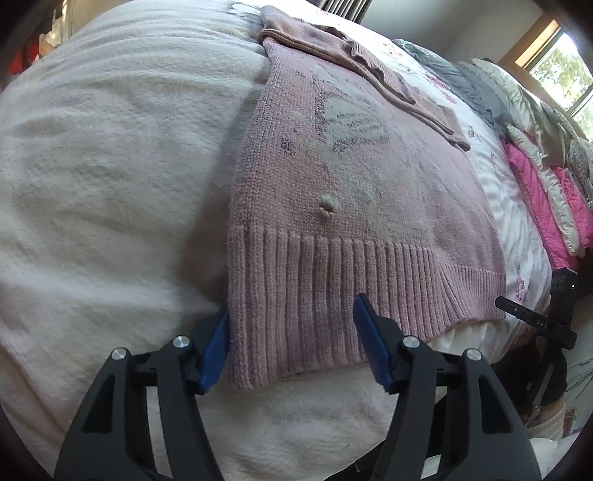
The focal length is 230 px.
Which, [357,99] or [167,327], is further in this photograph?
[357,99]

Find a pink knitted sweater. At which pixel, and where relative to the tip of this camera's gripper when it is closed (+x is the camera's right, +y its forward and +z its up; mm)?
(352, 178), offset (36, 14, 78)

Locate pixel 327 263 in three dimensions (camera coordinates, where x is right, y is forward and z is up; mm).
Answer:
(16, 121, -11)

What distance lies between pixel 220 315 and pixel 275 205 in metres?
0.06

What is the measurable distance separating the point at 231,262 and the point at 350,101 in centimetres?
18.6

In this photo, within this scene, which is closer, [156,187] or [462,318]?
[156,187]

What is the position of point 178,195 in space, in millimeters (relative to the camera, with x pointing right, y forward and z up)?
(-61, 103, 24)

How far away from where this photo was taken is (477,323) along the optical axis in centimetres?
21.6

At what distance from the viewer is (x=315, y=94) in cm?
15.9

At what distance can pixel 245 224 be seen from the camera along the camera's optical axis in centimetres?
10.3

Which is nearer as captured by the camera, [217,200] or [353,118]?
[217,200]

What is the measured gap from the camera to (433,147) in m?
0.30

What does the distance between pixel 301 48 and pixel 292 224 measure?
0.904 feet

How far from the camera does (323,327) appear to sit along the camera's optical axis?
0.12 m

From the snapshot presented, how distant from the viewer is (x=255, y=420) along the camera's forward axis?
0.10m

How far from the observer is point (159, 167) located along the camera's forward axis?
100 mm

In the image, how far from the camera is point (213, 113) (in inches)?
4.75

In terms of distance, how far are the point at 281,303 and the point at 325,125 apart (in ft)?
0.41

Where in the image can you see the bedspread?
[111,167]
